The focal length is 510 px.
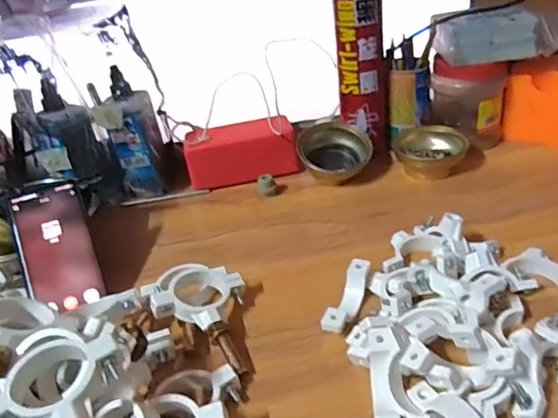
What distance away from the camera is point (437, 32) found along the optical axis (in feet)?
2.19

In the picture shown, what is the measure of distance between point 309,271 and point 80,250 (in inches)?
9.54

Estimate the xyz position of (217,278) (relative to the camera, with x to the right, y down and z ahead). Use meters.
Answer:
(-0.061, 0.069, 0.514)

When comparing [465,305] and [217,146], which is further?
[217,146]

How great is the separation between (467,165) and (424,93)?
0.12 m

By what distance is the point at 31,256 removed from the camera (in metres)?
0.54

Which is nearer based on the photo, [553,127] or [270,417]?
[270,417]

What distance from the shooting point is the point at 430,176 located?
2.188ft

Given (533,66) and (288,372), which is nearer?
(288,372)

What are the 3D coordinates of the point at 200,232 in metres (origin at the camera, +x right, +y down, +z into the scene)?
(-0.096, 0.029, 0.631)

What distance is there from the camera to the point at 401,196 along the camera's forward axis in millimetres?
653

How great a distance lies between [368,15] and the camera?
629 mm

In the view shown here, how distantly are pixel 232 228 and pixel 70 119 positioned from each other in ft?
0.79

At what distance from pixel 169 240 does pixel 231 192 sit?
0.399 feet

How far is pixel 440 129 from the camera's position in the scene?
2.223 feet

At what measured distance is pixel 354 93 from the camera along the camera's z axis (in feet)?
2.24

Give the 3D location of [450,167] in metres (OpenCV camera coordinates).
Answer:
(0.225, -0.055, 0.662)

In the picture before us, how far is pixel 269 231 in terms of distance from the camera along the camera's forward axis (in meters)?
0.62

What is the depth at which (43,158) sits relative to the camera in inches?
26.79

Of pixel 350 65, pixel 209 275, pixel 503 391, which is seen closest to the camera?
pixel 503 391

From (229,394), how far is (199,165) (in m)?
0.36

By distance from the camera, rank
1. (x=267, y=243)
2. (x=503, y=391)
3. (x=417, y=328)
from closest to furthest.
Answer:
1. (x=503, y=391)
2. (x=417, y=328)
3. (x=267, y=243)

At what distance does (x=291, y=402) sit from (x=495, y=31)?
50.7cm
